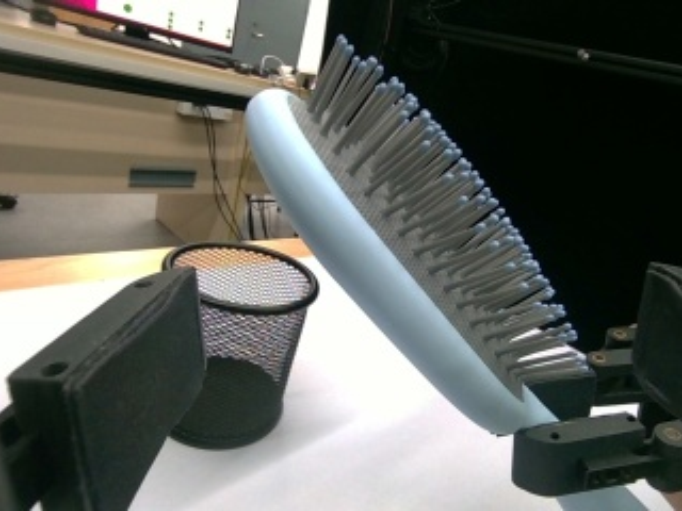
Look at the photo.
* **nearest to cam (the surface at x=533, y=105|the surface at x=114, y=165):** The surface at x=533, y=105.
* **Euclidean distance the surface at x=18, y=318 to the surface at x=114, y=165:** 1.187 m.
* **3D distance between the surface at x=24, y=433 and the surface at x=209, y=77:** 1.505 m.
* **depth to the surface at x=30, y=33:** 1.124 m.
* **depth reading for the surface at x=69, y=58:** 1.153 m.
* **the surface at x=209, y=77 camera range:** 1.412 m.
